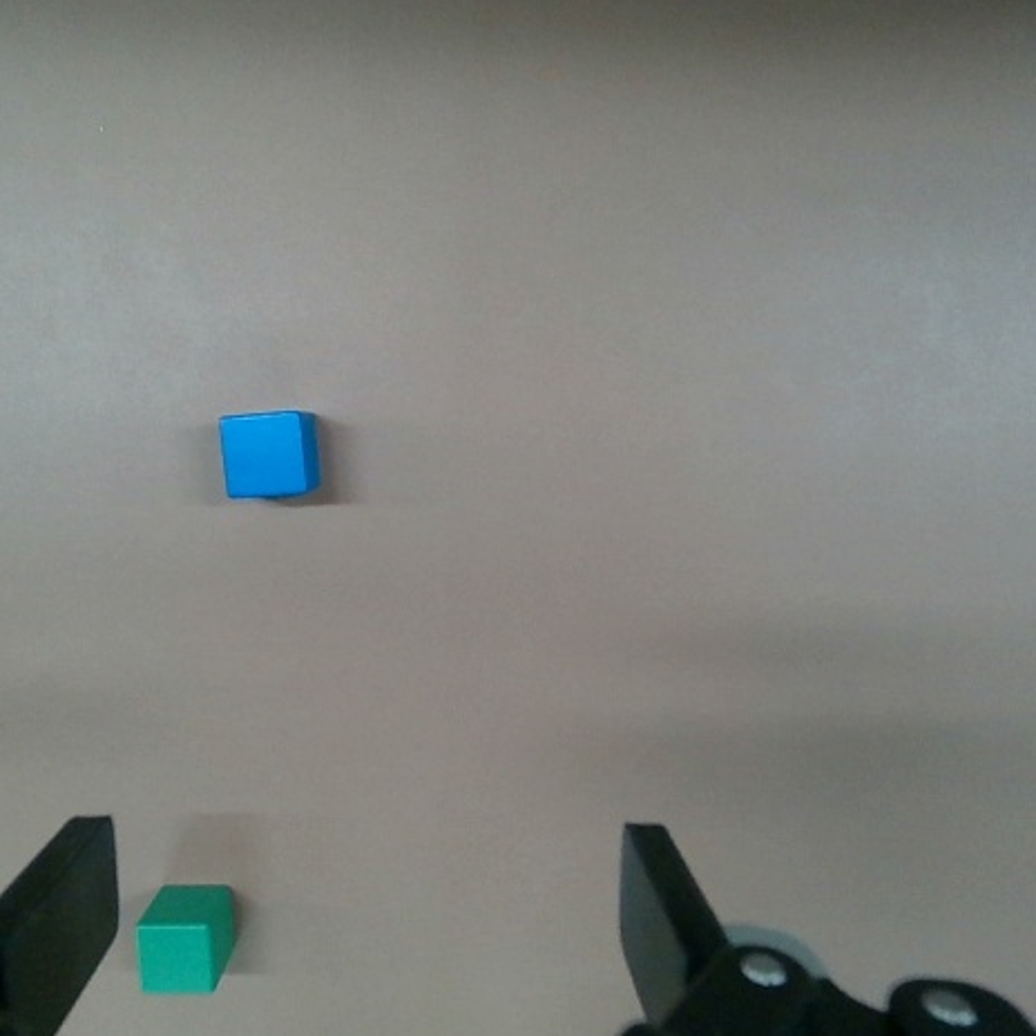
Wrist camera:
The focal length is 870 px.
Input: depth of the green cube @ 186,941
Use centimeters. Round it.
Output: 56 centimeters.
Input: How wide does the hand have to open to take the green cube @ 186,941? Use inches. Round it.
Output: 3 inches.
